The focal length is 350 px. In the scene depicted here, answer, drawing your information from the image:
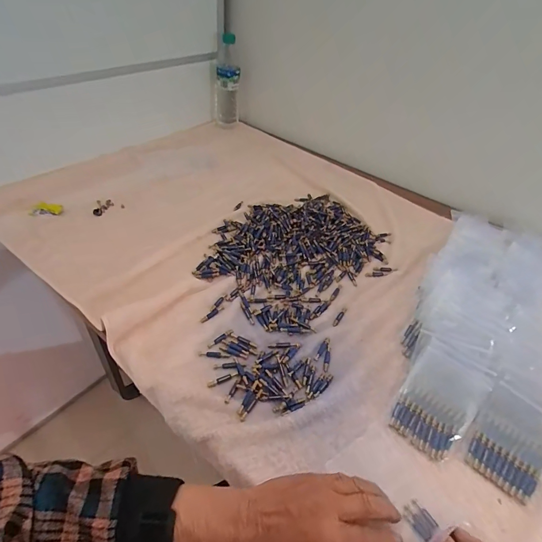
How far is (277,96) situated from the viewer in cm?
95.0

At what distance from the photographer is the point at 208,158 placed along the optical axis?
0.839 m

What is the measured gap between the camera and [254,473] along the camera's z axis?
1.155ft

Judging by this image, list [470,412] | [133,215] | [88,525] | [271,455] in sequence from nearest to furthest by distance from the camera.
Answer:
[88,525] → [271,455] → [470,412] → [133,215]

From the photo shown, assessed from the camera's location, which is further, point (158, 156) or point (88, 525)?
point (158, 156)

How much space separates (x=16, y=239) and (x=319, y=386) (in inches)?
21.60

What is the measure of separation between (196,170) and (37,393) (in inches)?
33.93

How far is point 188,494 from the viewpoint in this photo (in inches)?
12.48

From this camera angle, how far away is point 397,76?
0.959 meters

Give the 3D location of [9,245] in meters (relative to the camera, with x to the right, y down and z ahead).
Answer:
(-0.430, -0.042, 0.569)

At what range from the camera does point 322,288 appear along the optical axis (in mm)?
549

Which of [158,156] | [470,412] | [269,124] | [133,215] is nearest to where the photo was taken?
[470,412]

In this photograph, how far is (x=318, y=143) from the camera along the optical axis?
1.072 metres

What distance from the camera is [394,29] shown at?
0.829 m

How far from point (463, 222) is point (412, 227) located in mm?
90

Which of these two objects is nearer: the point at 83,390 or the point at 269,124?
the point at 269,124

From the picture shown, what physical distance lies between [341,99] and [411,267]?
578 millimetres

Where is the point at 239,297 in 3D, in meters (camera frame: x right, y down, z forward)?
(-0.046, 0.039, 0.516)

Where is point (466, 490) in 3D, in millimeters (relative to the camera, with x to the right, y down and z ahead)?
(200, 225, 354)

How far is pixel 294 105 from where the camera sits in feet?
3.101

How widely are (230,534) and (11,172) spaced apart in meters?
0.786

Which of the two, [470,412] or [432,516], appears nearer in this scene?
[432,516]

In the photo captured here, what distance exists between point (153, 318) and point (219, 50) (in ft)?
2.598
